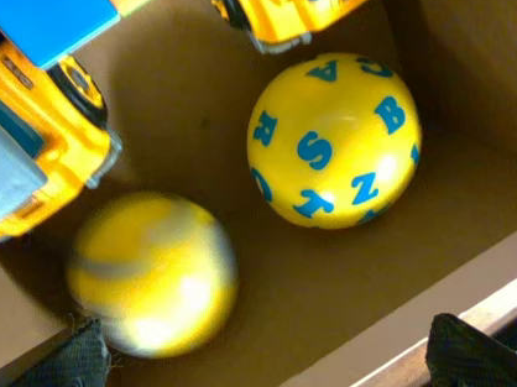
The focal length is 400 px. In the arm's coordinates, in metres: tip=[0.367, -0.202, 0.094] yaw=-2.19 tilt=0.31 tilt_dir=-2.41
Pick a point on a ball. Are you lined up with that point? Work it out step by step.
Ball: pixel (152, 272)
Where the gripper would land: (201, 162)
Gap right in the image ≈ -0.025 m
Gap up in the image ≈ -0.013 m
Image right, in the arm's axes = (cos(yaw), sin(yaw)) = (cos(-2.19), sin(-2.19)) = (-0.580, -0.814)
Image up, in the arm's axes = (-sin(yaw), cos(yaw)) = (0.814, -0.580)
Move = gap right * image right + gap up * image up = -0.025 * (-0.580, -0.814) + (-0.013) * (0.814, -0.580) = (0.004, 0.028) m
Goal = tip + move = (0.367, -0.202) + (0.004, 0.028) = (0.371, -0.174) m
Length of the move = sqrt(0.004^2 + 0.028^2) = 0.028 m
Lined up (within 0.02 m)? 0.028 >= 0.02, so no
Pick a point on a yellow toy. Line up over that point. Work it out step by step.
Yellow toy: pixel (334, 130)
Where the gripper would land: (201, 162)
Gap right in the image ≈ 0.036 m
Gap up in the image ≈ 0.032 m
Image right, in the arm's axes = (cos(yaw), sin(yaw)) = (cos(-2.19), sin(-2.19)) = (-0.580, -0.814)
Image up, in the arm's axes = (-sin(yaw), cos(yaw)) = (0.814, -0.580)
Move = gap right * image right + gap up * image up = 0.036 * (-0.580, -0.814) + 0.032 * (0.814, -0.580) = (0.005, -0.048) m
Goal = tip + move = (0.367, -0.202) + (0.005, -0.048) = (0.372, -0.250) m
Length of the move = sqrt(0.005^2 + (-0.048)^2) = 0.048 m
Lined up to begin with (within 0.02 m)? 0.048 >= 0.02, so no
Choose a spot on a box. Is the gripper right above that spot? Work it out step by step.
Box: pixel (507, 45)
Where the gripper would land: (201, 162)
Gap right in the image ≈ 0.088 m
Gap up in the image ≈ 0.057 m
Image right, in the arm's axes = (cos(yaw), sin(yaw)) = (cos(-2.19), sin(-2.19)) = (-0.580, -0.814)
Image up, in the arm's axes = (-sin(yaw), cos(yaw)) = (0.814, -0.580)
Move = gap right * image right + gap up * image up = 0.088 * (-0.580, -0.814) + 0.057 * (0.814, -0.580) = (-0.005, -0.105) m
Goal = tip + move = (0.367, -0.202) + (-0.005, -0.105) = (0.362, -0.307) m
Length of the move = sqrt((-0.005)^2 + (-0.105)^2) = 0.105 m
Lined up (within 0.02 m)? 0.105 >= 0.02, so no
